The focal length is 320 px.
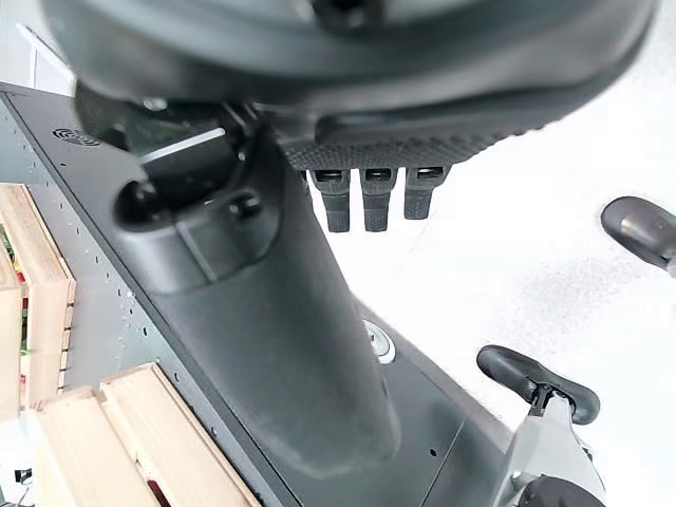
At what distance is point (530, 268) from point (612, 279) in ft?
0.363

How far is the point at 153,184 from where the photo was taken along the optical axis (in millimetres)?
56

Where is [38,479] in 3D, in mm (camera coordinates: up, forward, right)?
(-273, 392, -377)

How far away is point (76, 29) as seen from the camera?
43 mm

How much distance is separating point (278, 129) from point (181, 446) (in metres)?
0.434

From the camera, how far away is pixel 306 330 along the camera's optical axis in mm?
70

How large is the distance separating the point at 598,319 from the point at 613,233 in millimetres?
137

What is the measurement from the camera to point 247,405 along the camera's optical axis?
0.074 metres

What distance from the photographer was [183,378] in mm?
428

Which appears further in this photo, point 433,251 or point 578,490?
point 433,251

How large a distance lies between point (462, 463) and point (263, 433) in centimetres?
54.1

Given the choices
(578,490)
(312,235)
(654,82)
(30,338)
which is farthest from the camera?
(30,338)

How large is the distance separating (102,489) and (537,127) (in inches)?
17.95

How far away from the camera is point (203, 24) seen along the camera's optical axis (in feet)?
0.139

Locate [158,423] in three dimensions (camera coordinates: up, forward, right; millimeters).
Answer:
(-196, 391, -218)

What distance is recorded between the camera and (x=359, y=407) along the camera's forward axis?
3.29 inches

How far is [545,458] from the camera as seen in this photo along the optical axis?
0.348m

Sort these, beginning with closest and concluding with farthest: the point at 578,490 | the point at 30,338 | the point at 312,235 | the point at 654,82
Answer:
the point at 312,235, the point at 578,490, the point at 654,82, the point at 30,338

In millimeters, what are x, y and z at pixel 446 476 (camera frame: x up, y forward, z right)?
(-312, 463, 162)

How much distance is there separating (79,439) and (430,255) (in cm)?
59.0

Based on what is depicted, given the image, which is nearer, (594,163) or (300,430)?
(300,430)

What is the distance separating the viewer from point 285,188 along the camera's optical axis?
0.063m
